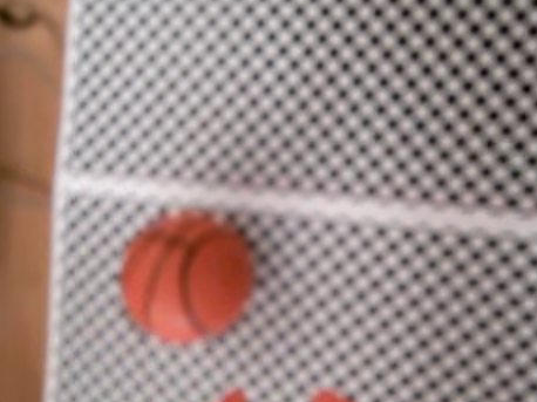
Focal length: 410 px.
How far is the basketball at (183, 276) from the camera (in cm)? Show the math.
Physical size ≈ 5.2 cm
Opposite edges: (123, 295), (249, 257)
Size in pixels = √((249 − 123)² + (295 − 257)²) = 132 px
Depth = focal length × physical size ÷ size in pixels = 410 × 5.2 ÷ 132 = 16.2 cm
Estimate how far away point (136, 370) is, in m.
0.23
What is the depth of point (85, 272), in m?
0.23
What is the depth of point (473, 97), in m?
0.20
